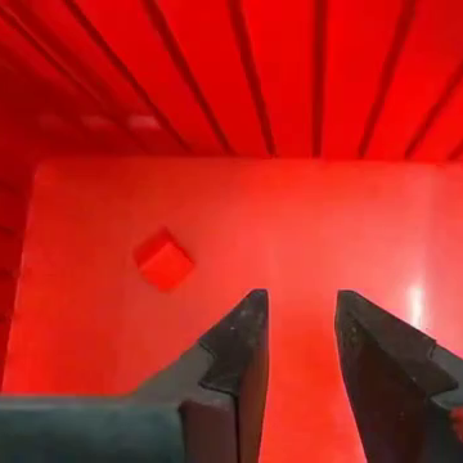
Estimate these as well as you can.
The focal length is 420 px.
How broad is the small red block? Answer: 41 millimeters
